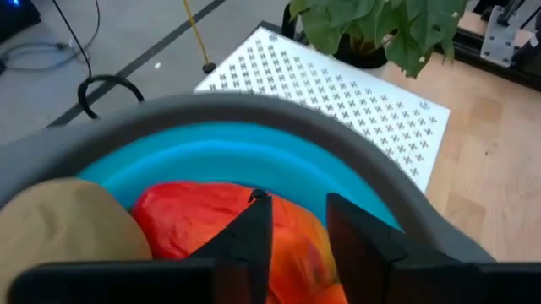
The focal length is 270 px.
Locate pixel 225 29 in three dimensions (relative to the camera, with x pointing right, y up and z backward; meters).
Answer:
(-0.316, 0.834, -1.822)

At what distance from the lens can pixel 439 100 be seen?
0.455 m

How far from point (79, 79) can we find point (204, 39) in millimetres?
766

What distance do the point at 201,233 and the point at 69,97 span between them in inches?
69.50

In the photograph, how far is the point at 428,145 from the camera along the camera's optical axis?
240 mm

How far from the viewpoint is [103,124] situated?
0.134 metres

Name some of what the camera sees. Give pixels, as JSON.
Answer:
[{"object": "red-orange fruit", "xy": [221, 224]}]

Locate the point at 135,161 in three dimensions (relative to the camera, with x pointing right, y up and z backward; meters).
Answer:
(-0.074, -0.004, -0.148)

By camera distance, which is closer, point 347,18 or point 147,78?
point 347,18

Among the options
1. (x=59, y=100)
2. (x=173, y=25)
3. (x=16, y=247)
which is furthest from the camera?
(x=173, y=25)

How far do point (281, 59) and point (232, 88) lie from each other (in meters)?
0.063

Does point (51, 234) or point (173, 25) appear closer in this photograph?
point (51, 234)

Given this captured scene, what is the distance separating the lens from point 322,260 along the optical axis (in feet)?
0.438

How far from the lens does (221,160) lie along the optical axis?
0.536 ft

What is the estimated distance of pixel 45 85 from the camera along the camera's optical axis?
4.995 feet

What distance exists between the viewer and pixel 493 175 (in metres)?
0.386

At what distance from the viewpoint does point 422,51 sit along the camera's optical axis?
26.7 cm

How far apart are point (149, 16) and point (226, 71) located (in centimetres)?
198.9
